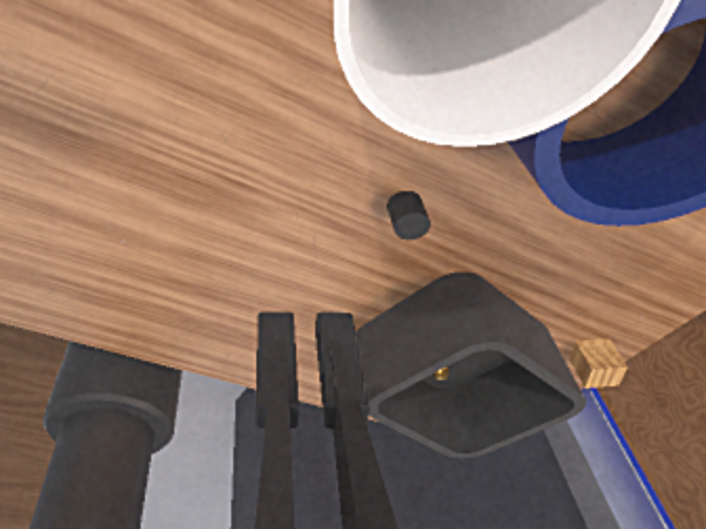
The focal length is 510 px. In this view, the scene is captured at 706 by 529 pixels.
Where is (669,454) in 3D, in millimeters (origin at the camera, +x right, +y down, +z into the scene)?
(284, 167, 587)

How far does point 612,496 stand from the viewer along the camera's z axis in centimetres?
152.3

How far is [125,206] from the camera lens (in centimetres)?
23.7

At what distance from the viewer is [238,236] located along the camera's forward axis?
0.262 meters

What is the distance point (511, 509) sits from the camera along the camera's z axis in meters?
1.407

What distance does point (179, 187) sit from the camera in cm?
23.4

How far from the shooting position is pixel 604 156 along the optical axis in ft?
0.789

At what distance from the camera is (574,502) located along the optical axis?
1.556 meters

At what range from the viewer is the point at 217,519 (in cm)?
241.3

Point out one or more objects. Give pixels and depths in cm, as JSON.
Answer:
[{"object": "cap", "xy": [408, 215], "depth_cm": 24.5}, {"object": "tray", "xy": [475, 385], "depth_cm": 38.0}, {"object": "cube", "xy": [597, 364], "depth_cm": 35.9}]
